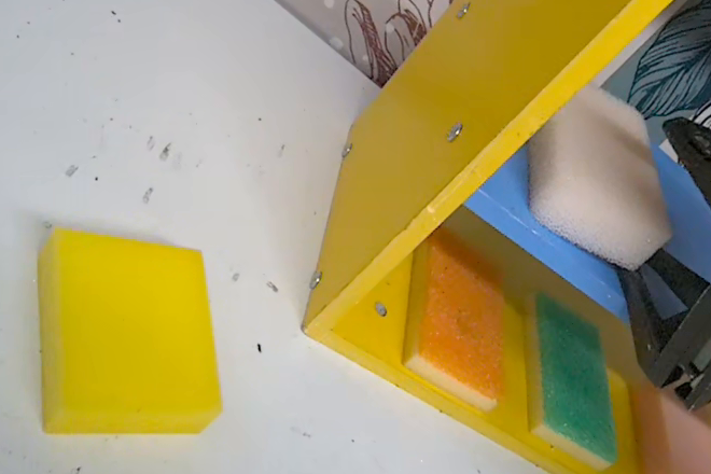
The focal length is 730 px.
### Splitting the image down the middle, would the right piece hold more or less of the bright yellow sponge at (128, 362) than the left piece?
less

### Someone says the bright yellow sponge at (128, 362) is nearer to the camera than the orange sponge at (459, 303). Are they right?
yes

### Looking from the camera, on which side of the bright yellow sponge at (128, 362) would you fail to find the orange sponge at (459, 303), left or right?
left

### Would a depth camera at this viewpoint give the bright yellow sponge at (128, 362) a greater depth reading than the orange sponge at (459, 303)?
no

